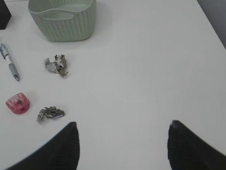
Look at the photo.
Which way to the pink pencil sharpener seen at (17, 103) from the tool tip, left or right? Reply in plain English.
Aligning the TCP with the pink pencil sharpener seen at (17, 103) requires a shift to the left.
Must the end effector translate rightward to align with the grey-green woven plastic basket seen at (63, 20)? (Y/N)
N
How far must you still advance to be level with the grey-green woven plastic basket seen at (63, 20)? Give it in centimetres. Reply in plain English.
In the gripper's forward direction, the gap from the tips to the grey-green woven plastic basket seen at (63, 20) measures 36.7 cm.
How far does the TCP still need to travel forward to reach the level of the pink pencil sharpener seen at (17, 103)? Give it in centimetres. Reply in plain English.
The forward distance from the fingertips along the approach axis to the pink pencil sharpener seen at (17, 103) is 23.3 cm.
